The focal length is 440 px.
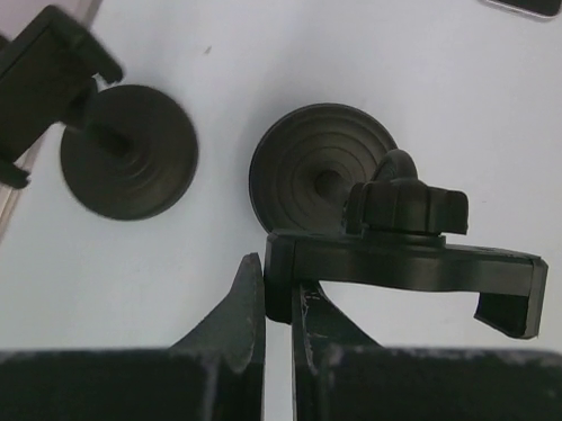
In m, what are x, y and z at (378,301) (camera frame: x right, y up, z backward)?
(0.076, -0.071, -0.342)

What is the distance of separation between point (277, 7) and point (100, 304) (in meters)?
0.286

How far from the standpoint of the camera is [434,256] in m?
0.108

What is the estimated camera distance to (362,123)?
12.30 inches

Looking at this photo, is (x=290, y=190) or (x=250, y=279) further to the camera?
(x=290, y=190)

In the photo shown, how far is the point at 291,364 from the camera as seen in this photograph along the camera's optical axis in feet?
0.135

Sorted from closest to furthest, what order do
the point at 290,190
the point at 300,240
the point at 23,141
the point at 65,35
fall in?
the point at 300,240, the point at 65,35, the point at 23,141, the point at 290,190

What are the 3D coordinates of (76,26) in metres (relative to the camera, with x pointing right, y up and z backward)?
(-0.081, 0.072, -0.172)

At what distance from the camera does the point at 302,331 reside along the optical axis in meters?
0.085

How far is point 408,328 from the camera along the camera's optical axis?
33.9 cm

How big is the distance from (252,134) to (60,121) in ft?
0.570

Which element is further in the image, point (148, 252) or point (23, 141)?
point (148, 252)

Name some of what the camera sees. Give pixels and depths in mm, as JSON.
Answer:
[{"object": "empty clamp", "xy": [408, 265], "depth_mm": 107}]

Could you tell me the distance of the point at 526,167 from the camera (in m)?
0.349

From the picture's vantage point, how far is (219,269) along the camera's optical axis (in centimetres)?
35.0

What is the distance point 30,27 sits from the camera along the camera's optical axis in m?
0.173

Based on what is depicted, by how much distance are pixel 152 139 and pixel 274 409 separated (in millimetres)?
300

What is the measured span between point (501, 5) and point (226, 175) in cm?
27.0
